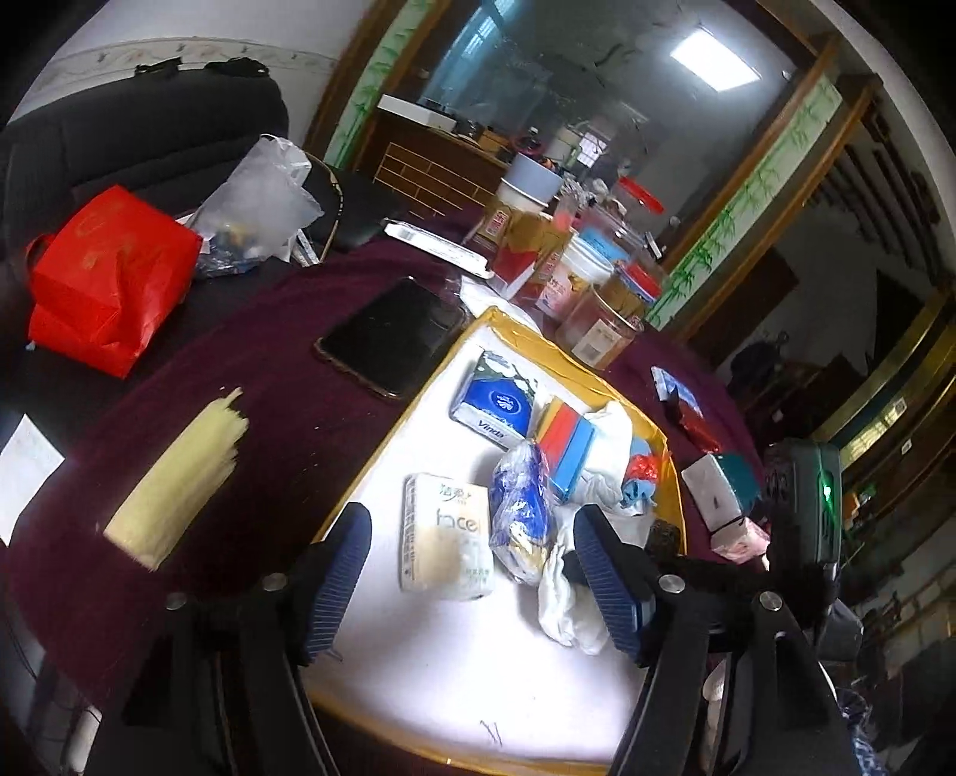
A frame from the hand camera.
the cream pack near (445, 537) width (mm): 48
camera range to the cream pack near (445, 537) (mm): 177
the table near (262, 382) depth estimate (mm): 198
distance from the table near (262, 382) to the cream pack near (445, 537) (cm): 14.2
